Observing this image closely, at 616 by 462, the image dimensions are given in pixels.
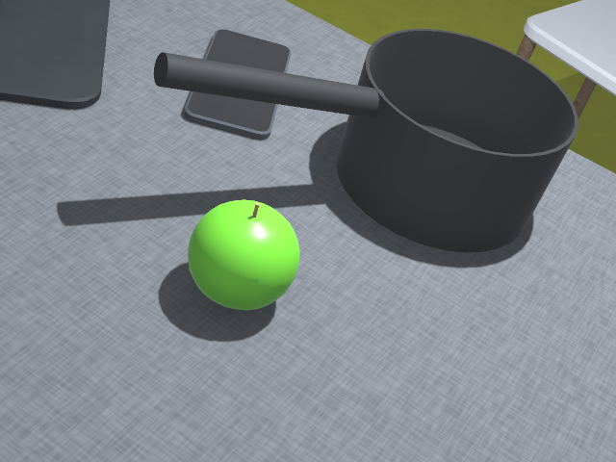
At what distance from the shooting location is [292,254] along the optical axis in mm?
608

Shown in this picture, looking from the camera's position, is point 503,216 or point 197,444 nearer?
point 197,444

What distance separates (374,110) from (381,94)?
1.2 centimetres

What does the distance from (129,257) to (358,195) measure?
0.192m

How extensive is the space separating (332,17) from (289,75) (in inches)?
80.45

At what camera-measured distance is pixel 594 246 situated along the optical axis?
0.785 meters

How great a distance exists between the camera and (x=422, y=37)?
0.793 m

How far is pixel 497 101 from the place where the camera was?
32.35 inches

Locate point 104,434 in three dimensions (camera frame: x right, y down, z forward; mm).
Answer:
(-113, 113, 537)

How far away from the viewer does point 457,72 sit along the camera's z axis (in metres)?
0.821

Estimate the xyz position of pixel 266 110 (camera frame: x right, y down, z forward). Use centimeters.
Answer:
(-3.5, -10.1, 80.4)

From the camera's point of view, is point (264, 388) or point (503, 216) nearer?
point (264, 388)

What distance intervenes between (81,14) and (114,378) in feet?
1.311

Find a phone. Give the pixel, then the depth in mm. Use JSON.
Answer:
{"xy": [232, 109], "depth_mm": 793}

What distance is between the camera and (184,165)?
736 mm

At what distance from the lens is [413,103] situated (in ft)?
2.749

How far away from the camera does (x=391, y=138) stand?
69.7 centimetres

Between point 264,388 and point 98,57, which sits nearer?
point 264,388
